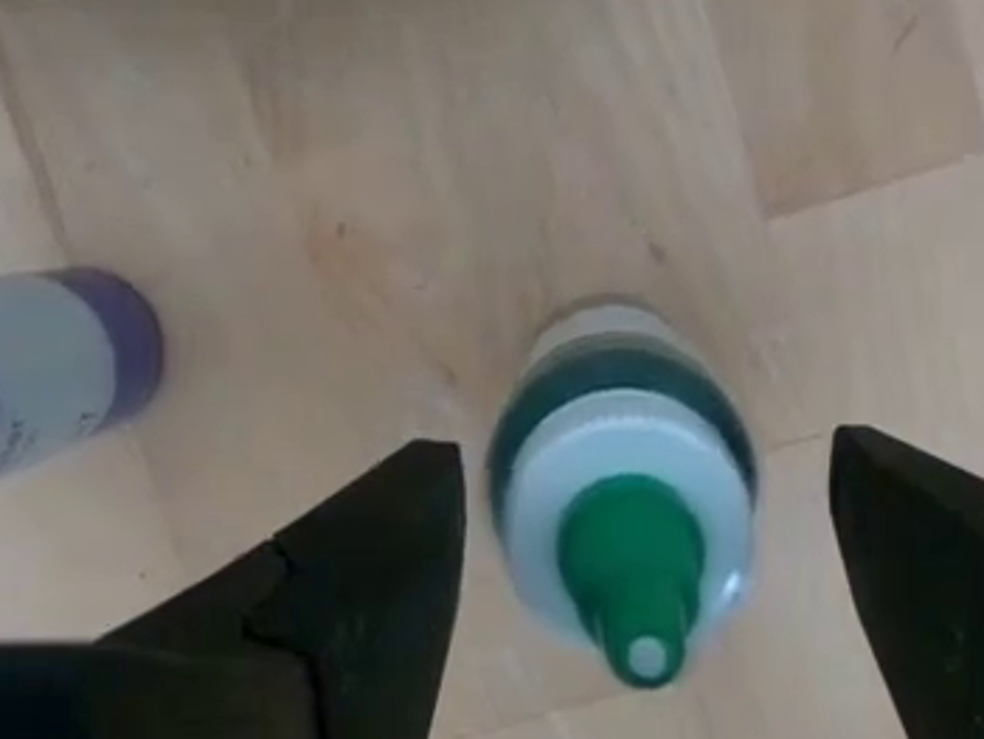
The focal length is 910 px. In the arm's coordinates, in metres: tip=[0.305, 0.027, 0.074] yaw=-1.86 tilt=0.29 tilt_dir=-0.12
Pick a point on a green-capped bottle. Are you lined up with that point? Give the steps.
Green-capped bottle: at (625, 493)
Where the gripper would land: (652, 458)
Error right in the picture ≈ -0.004 m
Error up in the picture ≈ 0.002 m
Picture right, in the arm's axes = (cos(yaw), sin(yaw)) = (cos(-1.86), sin(-1.86)) = (-0.285, -0.958)
Picture up, in the arm's axes = (-sin(yaw), cos(yaw)) = (0.958, -0.285)
Move = error right · picture right + error up · picture up = -0.004 · (-0.285, -0.958) + 0.002 · (0.958, -0.285) = (0.003, 0.003) m
New position = tip + move = (0.305, 0.027) + (0.003, 0.003) = (0.308, 0.030) m
Distance to move = √(0.003² + 0.003²) = 0.004 m
Lined up (within 0.02 m)? 0.004 < 0.02, so yes
